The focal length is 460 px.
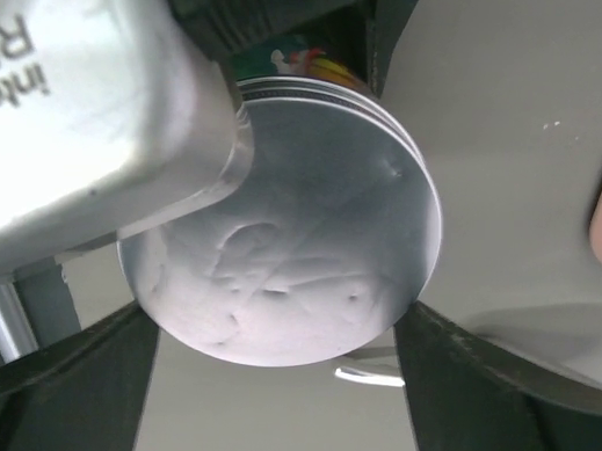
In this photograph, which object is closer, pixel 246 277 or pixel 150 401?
pixel 246 277

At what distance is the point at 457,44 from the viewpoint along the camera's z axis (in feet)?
0.63

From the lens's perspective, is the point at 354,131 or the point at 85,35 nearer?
the point at 85,35

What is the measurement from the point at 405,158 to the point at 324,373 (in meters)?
0.22

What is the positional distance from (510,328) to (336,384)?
11.8 cm

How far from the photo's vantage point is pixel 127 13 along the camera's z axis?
3.2 centimetres

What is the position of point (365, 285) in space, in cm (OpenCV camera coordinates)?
(1.8, 1.7, 12.5)

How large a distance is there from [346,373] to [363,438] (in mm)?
96

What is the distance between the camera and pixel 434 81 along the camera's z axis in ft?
0.65

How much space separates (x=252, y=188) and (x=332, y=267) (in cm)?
3.2

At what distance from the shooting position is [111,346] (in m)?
0.10

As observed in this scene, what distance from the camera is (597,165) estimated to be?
0.754 ft

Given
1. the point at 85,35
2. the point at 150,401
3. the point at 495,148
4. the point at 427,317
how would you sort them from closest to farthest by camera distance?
the point at 85,35 < the point at 427,317 < the point at 495,148 < the point at 150,401

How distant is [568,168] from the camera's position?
230mm

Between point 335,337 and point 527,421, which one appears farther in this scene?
point 335,337

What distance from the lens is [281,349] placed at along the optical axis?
13.2cm

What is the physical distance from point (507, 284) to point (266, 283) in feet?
0.65

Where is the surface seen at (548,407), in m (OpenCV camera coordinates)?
(0.036, 0.027, 0.066)

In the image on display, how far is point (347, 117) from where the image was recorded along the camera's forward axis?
0.10 meters

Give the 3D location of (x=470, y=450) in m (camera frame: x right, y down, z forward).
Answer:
(0.034, 0.045, 0.089)

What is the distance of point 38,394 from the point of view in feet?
0.24

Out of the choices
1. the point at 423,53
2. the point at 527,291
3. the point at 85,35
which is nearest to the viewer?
the point at 85,35

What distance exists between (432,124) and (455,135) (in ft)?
0.04
